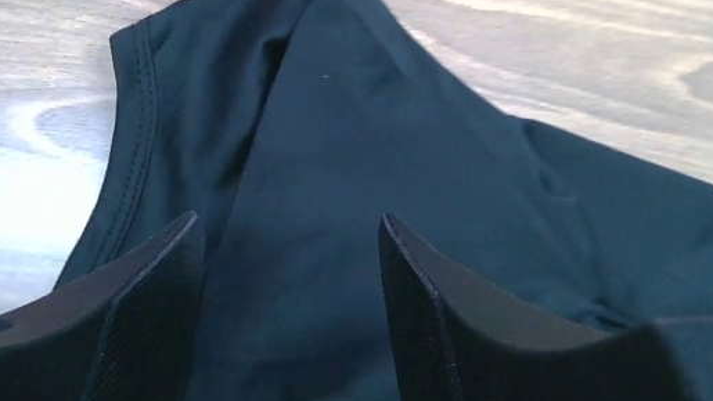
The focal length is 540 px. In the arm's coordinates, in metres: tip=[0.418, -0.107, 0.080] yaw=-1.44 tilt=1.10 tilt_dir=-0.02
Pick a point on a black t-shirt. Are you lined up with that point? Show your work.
Black t-shirt: at (284, 114)
Spot straight below the gripper: (253, 238)
Error right in the image ≈ 0.010 m
Error up in the image ≈ 0.045 m
Image right, in the arm's axes = (cos(yaw), sin(yaw)) = (cos(-1.44), sin(-1.44)) = (0.130, -0.991)
Image up, in the arm's axes = (-sin(yaw), cos(yaw)) = (0.991, 0.130)
Move = error right · image right + error up · image up = 0.010 · (0.130, -0.991) + 0.045 · (0.991, 0.130) = (0.046, -0.004) m
New position = tip + move = (0.418, -0.107) + (0.046, -0.004) = (0.464, -0.111) m
Length of the move = √(0.046² + (-0.004)²) = 0.046 m
Lined up (within 0.02 m)? 0.046 ≥ 0.02, so no
